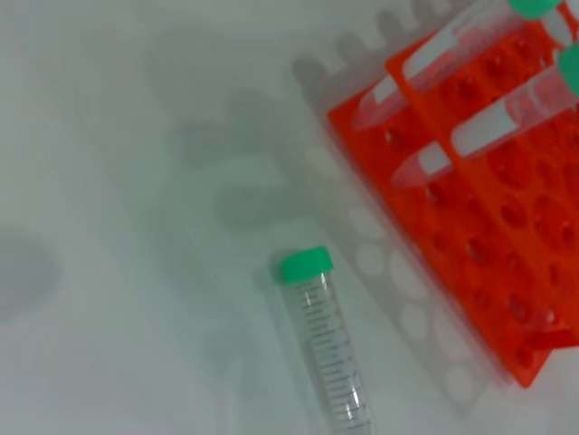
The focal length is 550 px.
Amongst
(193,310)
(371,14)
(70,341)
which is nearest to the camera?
(70,341)

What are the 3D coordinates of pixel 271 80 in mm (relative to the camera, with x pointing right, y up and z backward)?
(-6, 67, -266)

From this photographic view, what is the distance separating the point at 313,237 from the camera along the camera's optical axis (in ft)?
0.818

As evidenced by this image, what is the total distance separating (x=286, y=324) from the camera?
229 mm

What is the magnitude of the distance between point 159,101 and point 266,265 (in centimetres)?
8.2

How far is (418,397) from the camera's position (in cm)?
25.0

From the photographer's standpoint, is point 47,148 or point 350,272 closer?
point 47,148

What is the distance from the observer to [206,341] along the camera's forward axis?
0.210m

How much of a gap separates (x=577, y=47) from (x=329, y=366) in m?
0.145

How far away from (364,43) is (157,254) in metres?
0.172

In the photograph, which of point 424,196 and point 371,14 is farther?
point 371,14

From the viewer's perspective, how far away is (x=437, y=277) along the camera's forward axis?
278 millimetres

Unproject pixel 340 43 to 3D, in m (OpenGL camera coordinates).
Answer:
(0.031, 0.095, -0.298)

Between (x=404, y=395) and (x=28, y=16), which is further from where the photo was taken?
(x=404, y=395)

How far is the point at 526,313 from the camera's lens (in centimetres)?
28.6

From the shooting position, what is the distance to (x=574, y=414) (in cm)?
29.6

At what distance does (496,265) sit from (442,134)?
0.092m

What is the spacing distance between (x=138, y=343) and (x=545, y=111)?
0.170 m

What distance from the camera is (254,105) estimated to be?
0.842 ft

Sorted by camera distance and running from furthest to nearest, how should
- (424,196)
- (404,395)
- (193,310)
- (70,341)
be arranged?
(424,196) → (404,395) → (193,310) → (70,341)

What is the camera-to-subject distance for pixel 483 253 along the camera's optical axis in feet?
0.950

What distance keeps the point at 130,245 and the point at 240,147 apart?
0.223 ft

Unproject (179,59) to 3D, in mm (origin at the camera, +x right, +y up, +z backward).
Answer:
(-46, 71, -244)
